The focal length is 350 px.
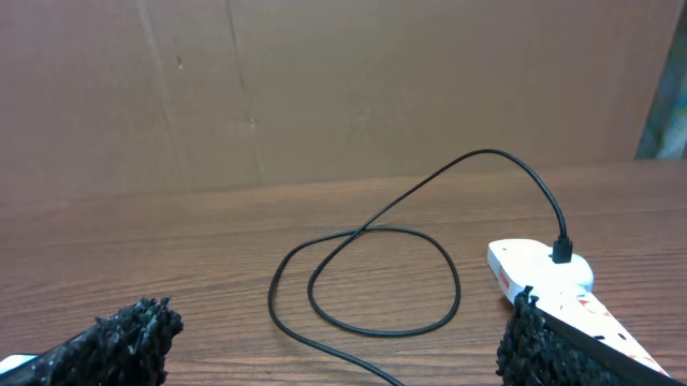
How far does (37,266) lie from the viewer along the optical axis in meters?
0.472

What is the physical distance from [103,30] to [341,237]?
50.2cm

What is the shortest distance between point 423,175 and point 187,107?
42.6cm

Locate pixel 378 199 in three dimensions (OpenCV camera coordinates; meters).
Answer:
(0.060, 0.014, 0.552)

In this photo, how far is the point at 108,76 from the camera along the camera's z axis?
0.578m

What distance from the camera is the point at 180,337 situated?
0.335 m

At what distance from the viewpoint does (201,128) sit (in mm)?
610

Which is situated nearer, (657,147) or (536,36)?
(536,36)

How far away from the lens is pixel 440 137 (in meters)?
0.598

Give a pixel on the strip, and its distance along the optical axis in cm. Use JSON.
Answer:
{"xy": [547, 272], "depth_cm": 28.8}

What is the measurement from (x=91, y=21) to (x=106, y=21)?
0.024m

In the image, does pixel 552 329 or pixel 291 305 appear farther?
pixel 291 305

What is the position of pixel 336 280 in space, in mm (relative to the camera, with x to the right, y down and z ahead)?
(-4, 99, 387)

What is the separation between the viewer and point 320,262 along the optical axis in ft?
1.378

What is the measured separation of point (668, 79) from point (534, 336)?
693mm

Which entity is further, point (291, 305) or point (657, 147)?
point (657, 147)

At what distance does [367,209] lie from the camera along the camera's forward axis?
52.6cm

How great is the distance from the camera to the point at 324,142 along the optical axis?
61.0cm
